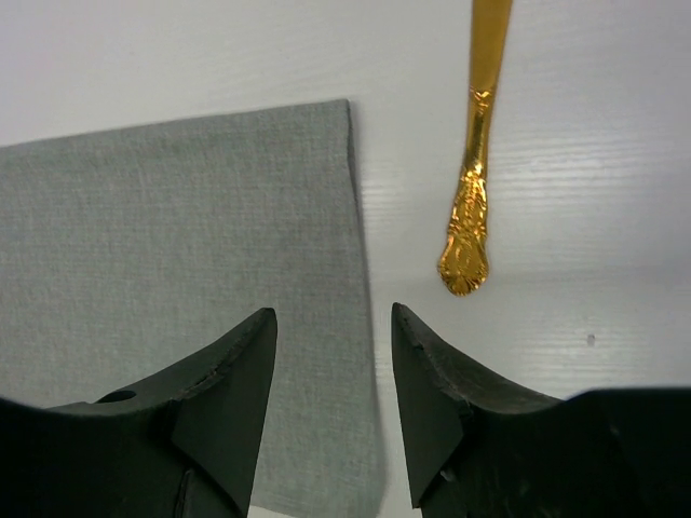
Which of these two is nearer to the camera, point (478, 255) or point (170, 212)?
point (478, 255)

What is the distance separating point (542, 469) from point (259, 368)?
0.091 m

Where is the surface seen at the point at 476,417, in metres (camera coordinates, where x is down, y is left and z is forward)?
(0.020, -0.017, 0.056)

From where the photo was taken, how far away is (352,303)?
0.246 meters

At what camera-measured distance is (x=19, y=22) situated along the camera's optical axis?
0.283 m

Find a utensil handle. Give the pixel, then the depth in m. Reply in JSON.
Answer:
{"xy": [475, 162], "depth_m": 0.220}

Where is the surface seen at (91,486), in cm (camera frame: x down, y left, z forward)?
(2.6, 3.0, 5.0)

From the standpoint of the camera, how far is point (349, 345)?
0.249 meters

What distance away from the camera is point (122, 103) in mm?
271

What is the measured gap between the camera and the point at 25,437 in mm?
40

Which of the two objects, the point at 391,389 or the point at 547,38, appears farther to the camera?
the point at 391,389

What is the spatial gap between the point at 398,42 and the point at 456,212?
9.5cm

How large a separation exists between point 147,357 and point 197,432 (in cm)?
24.0

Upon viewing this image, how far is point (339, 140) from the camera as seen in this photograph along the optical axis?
238 millimetres

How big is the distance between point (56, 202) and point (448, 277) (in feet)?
0.879

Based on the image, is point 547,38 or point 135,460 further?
point 547,38

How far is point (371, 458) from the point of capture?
25.2 cm

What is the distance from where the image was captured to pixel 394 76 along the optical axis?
227 millimetres
